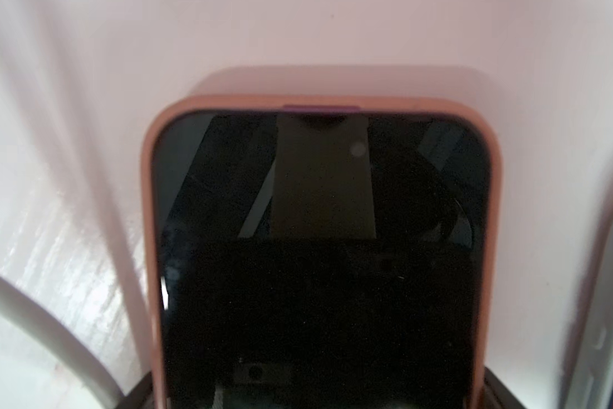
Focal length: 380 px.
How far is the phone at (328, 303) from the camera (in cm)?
8.0
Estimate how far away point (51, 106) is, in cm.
8.2
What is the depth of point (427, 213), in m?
0.076
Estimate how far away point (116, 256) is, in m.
0.090
